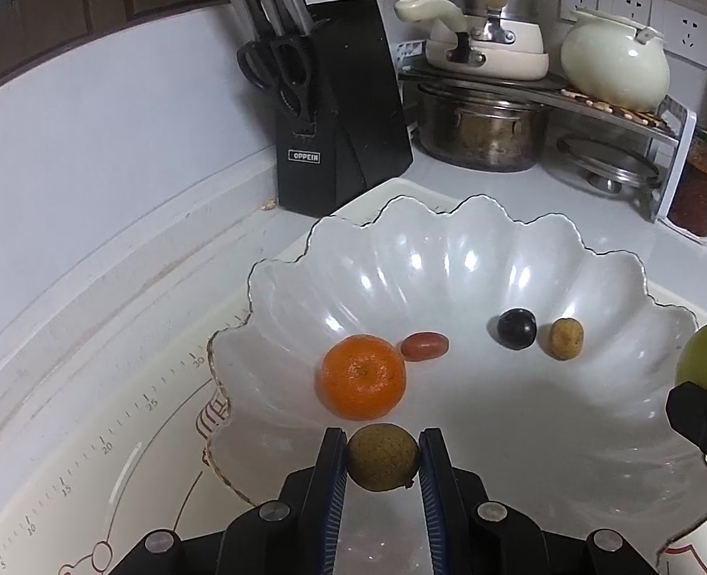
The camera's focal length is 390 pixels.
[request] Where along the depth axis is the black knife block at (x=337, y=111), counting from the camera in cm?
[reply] 33.9
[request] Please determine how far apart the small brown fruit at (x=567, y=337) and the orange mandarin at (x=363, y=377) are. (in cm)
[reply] 13.9
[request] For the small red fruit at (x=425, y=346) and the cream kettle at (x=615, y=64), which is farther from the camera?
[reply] cream kettle
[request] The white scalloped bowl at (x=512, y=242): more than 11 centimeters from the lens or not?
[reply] yep
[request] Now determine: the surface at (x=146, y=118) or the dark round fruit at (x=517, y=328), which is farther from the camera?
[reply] surface at (x=146, y=118)
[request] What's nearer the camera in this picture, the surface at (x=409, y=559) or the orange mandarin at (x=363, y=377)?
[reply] surface at (x=409, y=559)
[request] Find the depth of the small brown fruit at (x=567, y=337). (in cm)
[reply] 22.5
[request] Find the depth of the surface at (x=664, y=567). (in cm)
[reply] 12.0
